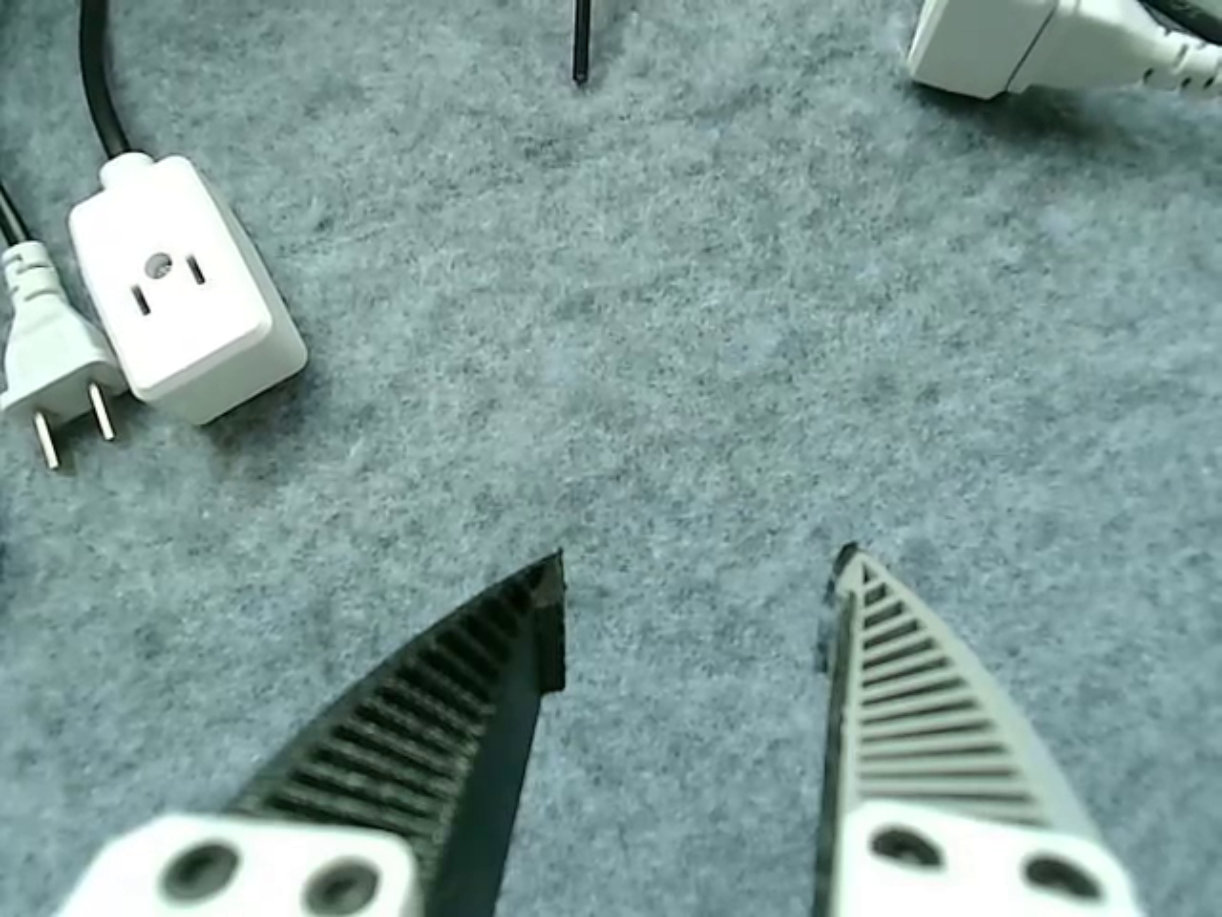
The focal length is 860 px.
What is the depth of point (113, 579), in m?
0.174
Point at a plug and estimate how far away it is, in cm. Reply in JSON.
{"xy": [201, 329], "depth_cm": 16.3}
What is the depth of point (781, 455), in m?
0.170
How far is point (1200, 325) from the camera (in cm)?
17.0
